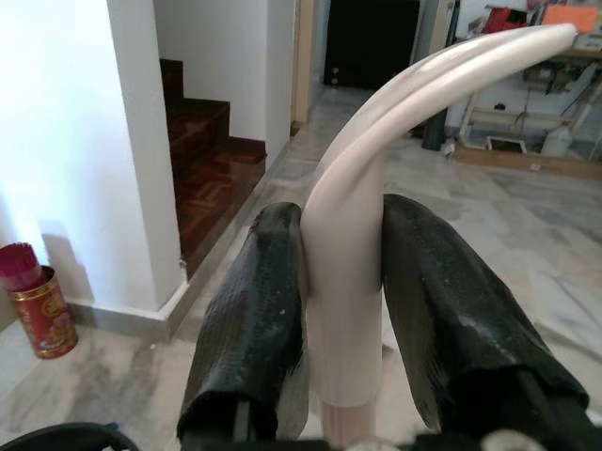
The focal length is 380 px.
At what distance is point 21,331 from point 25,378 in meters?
0.173

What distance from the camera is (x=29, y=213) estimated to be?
0.909 metres

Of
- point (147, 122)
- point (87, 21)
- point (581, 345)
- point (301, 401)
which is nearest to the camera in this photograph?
point (301, 401)

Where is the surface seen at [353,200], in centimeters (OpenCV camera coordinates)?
(1.0, -0.4, 7.8)

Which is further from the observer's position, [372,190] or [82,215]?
[82,215]

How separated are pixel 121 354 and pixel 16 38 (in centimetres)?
74.4

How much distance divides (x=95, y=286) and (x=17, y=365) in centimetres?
25.6

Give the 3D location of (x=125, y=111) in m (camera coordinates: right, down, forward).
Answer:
(-0.347, -0.214, 0.744)

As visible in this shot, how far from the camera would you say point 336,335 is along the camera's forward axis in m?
0.099

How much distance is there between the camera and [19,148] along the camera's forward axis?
827 millimetres

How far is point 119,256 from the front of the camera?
0.920m

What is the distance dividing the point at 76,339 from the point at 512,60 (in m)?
1.189

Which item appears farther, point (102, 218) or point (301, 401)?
point (102, 218)

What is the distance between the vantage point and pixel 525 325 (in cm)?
6.2

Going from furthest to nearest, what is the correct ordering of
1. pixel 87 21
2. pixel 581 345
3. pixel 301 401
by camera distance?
pixel 581 345
pixel 87 21
pixel 301 401

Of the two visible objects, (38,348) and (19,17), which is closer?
(19,17)

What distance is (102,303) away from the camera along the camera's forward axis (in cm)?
101.9

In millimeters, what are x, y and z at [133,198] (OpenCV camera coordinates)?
(-371, -48, 832)

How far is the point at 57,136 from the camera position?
2.604ft

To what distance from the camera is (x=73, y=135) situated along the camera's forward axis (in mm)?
785

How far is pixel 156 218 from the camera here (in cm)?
90.7

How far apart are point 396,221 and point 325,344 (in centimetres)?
4.0

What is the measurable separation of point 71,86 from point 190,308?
0.673 metres
